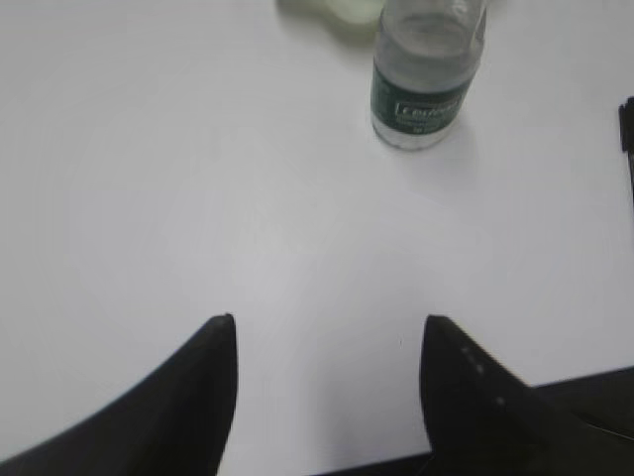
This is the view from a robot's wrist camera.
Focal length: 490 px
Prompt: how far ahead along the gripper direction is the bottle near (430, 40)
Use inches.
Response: 6.6

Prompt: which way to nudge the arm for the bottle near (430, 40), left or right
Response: right

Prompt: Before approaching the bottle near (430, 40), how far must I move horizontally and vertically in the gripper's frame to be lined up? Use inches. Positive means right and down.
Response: 2.2, -2.7

